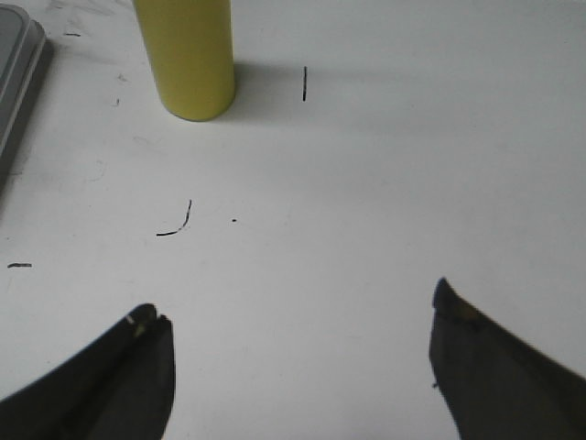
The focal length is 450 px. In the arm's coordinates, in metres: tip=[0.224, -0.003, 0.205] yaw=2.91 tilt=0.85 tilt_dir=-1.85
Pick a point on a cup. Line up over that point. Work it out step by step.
Cup: pixel (186, 32)
Going straight down, the gripper lands at: (285, 403)
Gap right in the image ≈ -0.065 m
Gap up in the image ≈ 0.209 m
Image right, in the arm's axes = (cos(yaw), sin(yaw)) = (cos(2.91), sin(2.91)) = (-0.973, 0.230)
Image up, in the arm's axes = (-sin(yaw), cos(yaw)) = (-0.230, -0.973)
Move = gap right · image right + gap up · image up = -0.065 · (-0.973, 0.230) + 0.209 · (-0.230, -0.973) = (0.015, -0.218) m
New position = tip + move = (0.224, -0.003) + (0.015, -0.218) = (0.239, -0.221) m
Length of the move = √(0.015² + (-0.218)²) = 0.219 m
Lined up before moving (within 0.02 m)? 0.219 ≥ 0.02, so no
